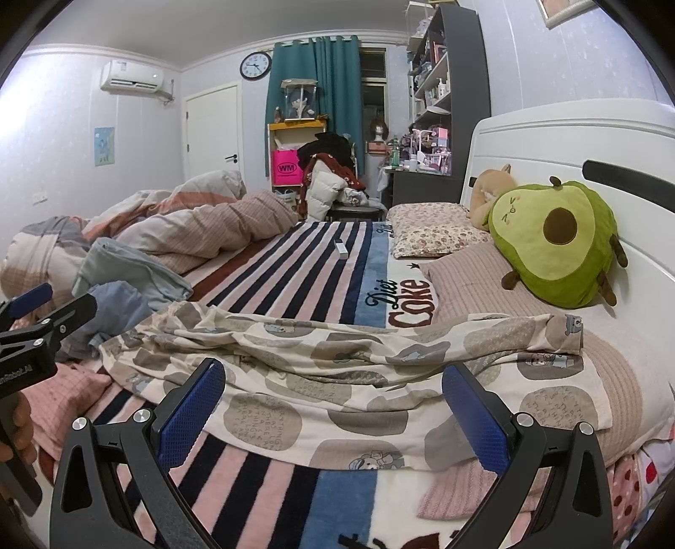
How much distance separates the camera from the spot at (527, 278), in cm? 44 centimetres
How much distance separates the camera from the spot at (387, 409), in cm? 32 centimetres
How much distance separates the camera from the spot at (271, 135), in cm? 244 centimetres
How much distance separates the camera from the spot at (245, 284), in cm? 71 centimetres
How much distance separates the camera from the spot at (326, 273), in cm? 76 centimetres
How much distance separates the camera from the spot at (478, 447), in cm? 7 centimetres
